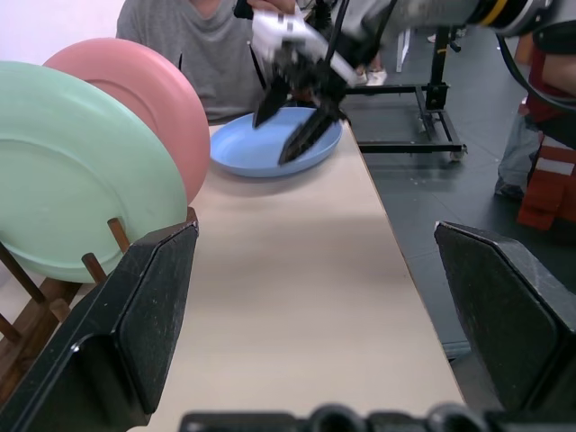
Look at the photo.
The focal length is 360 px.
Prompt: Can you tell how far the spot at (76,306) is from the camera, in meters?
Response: The depth is 0.063 meters.

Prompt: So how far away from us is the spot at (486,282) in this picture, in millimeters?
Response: It's about 77 millimeters away.

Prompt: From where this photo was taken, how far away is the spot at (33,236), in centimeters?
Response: That's 28.9 centimeters.

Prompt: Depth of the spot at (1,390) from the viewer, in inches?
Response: That's 10.1 inches.

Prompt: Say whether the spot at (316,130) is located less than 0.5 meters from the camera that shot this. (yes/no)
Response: yes

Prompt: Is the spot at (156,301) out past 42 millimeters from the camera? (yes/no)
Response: yes

